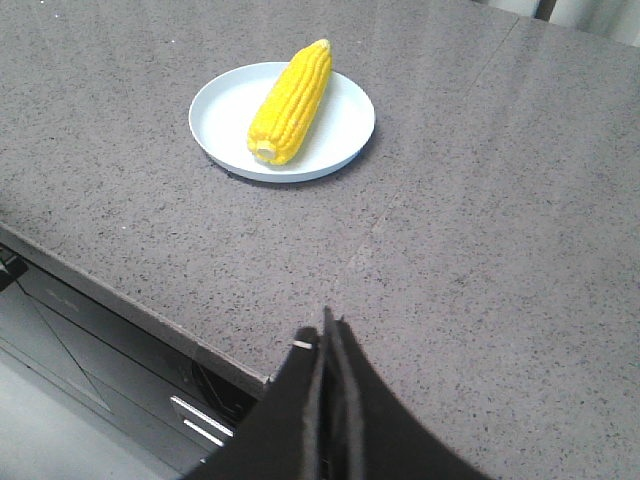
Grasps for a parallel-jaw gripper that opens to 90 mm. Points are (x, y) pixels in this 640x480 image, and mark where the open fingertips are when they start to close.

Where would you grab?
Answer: [[260, 97], [334, 114]]

